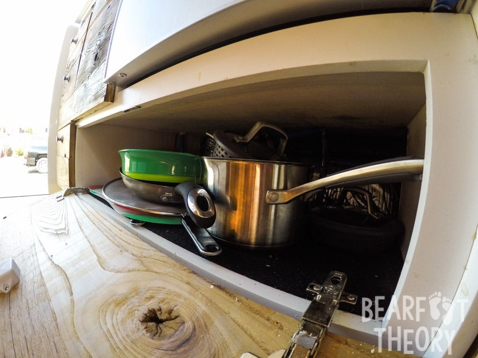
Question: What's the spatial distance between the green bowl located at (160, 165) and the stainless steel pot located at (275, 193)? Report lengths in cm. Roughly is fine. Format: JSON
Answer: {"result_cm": 29}

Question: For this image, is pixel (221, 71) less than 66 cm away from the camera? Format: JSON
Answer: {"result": true}

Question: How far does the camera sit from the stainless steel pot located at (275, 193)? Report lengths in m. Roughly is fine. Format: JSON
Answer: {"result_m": 0.35}

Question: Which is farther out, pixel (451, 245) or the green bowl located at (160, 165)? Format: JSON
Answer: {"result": "green bowl located at (160, 165)"}

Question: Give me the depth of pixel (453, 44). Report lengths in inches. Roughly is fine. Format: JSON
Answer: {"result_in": 8}

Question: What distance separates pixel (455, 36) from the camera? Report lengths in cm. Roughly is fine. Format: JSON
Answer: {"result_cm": 21}

